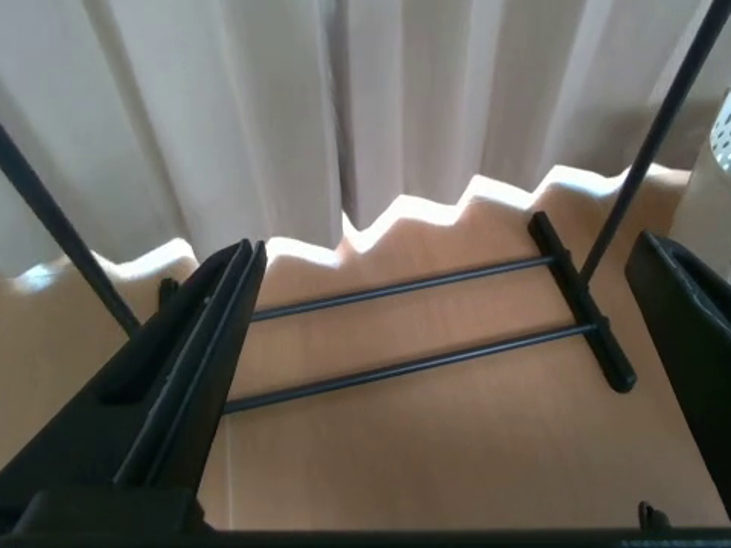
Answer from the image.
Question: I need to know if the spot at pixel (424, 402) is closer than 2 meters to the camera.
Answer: yes

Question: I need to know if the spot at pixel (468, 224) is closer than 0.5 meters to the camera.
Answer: no

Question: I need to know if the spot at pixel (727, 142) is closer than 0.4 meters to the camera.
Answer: no

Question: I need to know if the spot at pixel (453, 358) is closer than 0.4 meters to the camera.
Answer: no

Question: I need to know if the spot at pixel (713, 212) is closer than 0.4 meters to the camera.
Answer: no

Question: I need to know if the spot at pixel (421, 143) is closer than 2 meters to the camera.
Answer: yes

